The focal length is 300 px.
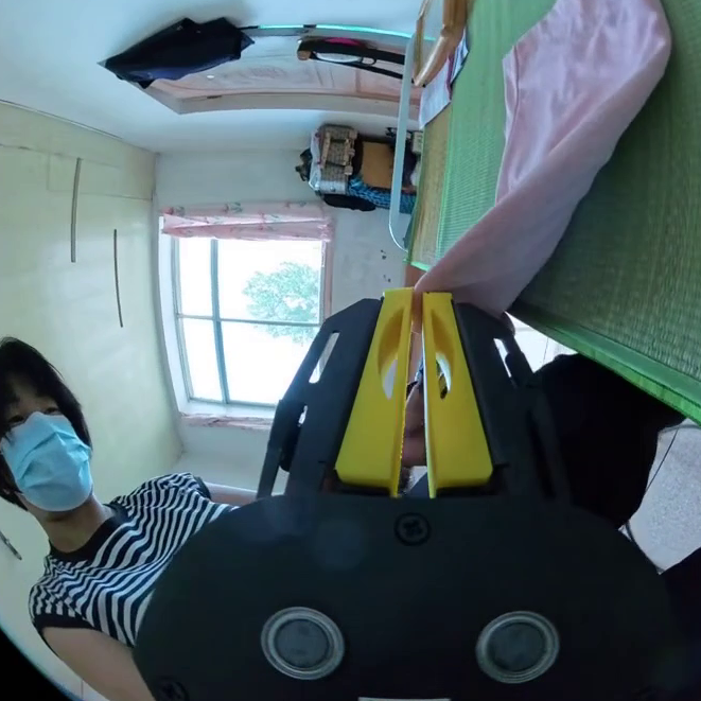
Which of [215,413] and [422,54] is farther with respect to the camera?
[215,413]

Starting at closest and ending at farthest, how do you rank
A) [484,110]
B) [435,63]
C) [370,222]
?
[484,110] < [435,63] < [370,222]

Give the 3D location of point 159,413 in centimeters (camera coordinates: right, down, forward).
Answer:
(-338.8, 117.7, 480.5)

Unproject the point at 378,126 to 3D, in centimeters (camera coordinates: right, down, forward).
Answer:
(19.1, -237.4, 261.9)

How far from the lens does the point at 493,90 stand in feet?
1.627

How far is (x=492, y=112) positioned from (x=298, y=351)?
4573mm

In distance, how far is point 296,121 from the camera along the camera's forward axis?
2651 millimetres

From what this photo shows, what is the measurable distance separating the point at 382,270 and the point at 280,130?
2344 mm

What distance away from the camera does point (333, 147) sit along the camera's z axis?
2.746 m

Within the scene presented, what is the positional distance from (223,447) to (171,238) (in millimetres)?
3748

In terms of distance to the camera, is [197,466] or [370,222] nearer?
[370,222]

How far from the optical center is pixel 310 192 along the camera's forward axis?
377.2 cm

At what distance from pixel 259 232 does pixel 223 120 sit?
66.40 inches

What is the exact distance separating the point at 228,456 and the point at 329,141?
5461 mm

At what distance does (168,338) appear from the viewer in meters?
4.841

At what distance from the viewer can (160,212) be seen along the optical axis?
155.12 inches

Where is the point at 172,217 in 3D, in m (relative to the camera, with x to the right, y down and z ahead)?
(-2.853, -1.871, 3.973)

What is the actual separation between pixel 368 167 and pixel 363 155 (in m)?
0.150

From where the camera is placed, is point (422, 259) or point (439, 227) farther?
point (422, 259)

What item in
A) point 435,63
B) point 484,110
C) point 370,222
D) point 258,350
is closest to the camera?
point 484,110

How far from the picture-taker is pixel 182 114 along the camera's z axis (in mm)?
2321

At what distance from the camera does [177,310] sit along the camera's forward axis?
4898mm

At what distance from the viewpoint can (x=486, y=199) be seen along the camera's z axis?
602 mm
